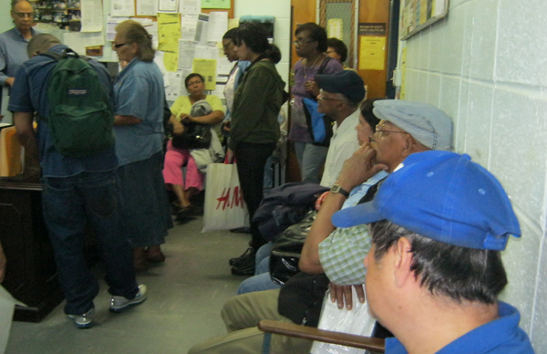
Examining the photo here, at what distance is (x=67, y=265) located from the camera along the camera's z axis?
2447 millimetres

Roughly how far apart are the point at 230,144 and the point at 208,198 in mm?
431

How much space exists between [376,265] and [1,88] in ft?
13.6

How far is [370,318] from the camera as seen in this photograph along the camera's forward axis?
1.40m

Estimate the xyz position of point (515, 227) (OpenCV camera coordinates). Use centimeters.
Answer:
(35, 7, 75)

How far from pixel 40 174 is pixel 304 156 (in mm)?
1683

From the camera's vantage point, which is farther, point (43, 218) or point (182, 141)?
point (182, 141)

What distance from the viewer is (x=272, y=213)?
208 cm

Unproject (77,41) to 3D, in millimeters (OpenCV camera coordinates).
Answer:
(-1958, -1356, 5242)

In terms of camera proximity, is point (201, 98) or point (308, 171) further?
point (201, 98)

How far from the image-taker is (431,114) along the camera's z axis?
5.15ft

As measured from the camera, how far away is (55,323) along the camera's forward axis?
2564 mm

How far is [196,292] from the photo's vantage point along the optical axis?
2.99 metres

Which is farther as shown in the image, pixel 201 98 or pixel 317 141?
pixel 201 98

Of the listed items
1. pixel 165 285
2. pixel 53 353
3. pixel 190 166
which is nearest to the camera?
pixel 53 353

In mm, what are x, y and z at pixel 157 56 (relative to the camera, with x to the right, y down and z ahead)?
(-1144, -1189, 5152)

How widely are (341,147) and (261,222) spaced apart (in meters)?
0.49

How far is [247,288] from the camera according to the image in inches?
78.8

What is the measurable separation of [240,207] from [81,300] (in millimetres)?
1293

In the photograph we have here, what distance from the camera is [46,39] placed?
251 centimetres

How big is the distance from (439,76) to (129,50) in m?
1.84

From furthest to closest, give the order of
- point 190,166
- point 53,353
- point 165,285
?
point 190,166 > point 165,285 > point 53,353

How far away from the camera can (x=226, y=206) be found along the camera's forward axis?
11.5 ft
